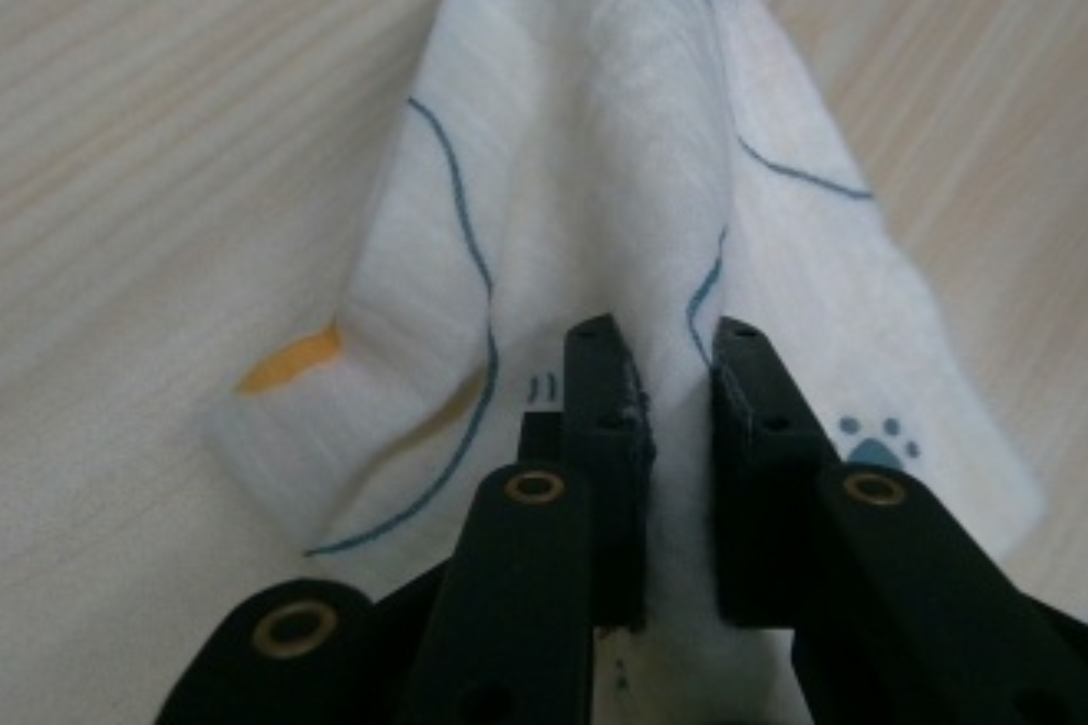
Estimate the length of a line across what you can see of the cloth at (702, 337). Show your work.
True size ≈ 12.3 cm
Edge pixels: (386, 164), (1031, 518)
Size in pixels = √((1031 - 386)² + (518 - 164)²) = 736 px
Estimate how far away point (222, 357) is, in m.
0.124
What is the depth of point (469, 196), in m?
0.104
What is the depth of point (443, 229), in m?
0.101
